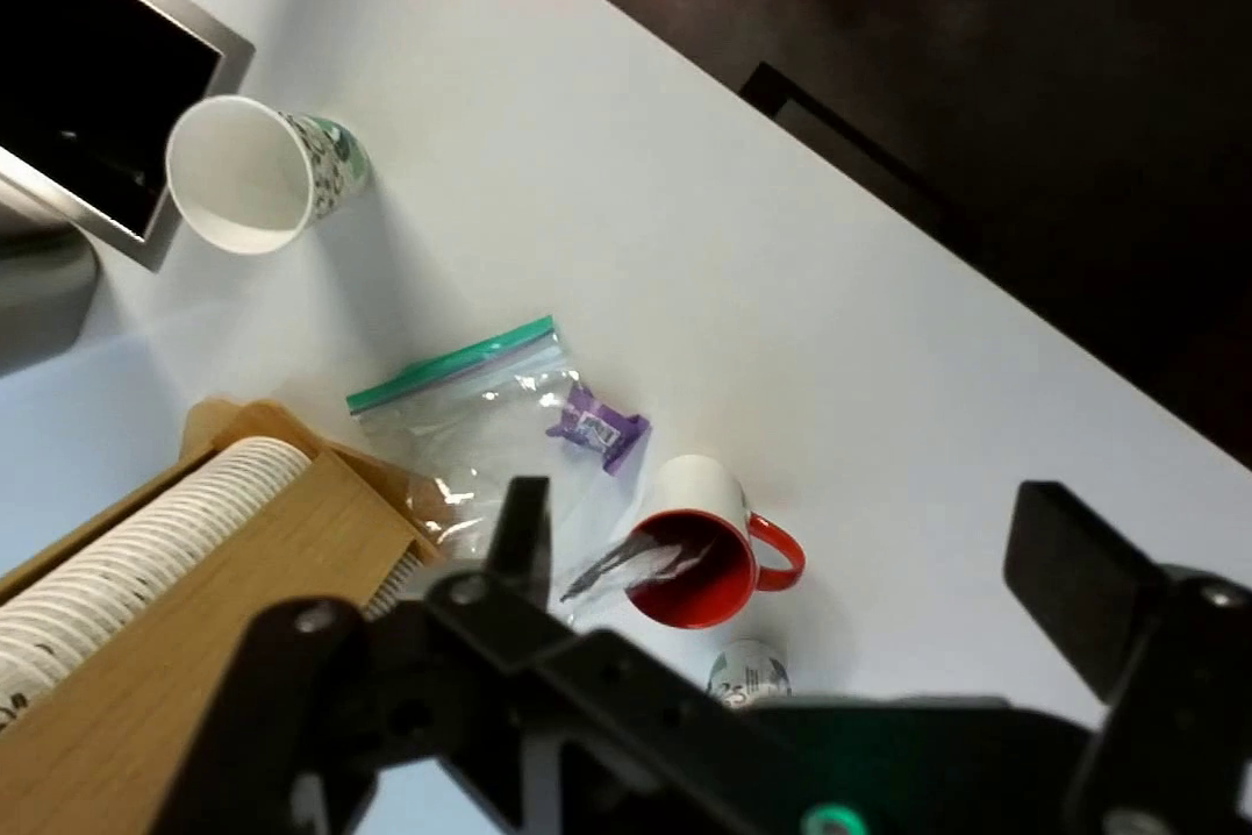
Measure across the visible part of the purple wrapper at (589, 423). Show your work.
True span ≈ 6.2 cm
Edges: (561, 407), (634, 450)
Span in pixels = √((634 − 561)² + (450 − 407)²) = 85 px
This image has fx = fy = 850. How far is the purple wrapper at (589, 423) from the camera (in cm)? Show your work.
Depth = focal length × true span / span in pixels = 850 × 6.2 / 85 = 62.0 cm
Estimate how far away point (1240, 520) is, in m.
0.602
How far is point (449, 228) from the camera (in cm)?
59.9
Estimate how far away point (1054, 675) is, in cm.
66.3
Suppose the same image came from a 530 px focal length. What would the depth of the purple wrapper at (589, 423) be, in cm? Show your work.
Depth = focal length × true span / span in pixels = 530 × 6.2 / 85 = 38.7 cm
